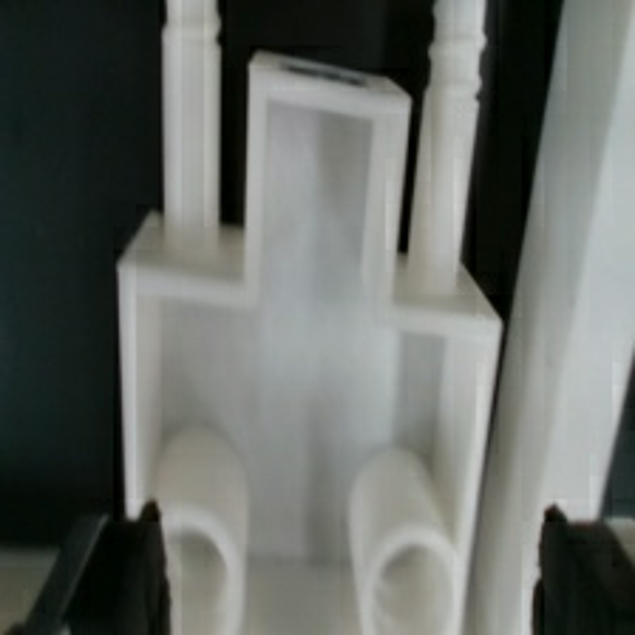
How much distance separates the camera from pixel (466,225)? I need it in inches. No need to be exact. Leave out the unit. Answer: 6
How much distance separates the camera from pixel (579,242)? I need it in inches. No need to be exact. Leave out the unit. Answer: 5
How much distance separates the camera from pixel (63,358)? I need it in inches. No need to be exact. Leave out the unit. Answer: 6
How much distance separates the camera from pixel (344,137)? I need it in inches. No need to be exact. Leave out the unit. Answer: 5
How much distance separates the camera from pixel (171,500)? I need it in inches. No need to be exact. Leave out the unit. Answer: 5
